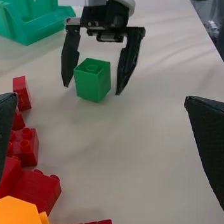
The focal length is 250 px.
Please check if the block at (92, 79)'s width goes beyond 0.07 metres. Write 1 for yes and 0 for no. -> 0
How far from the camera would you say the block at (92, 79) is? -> About 28.5 centimetres
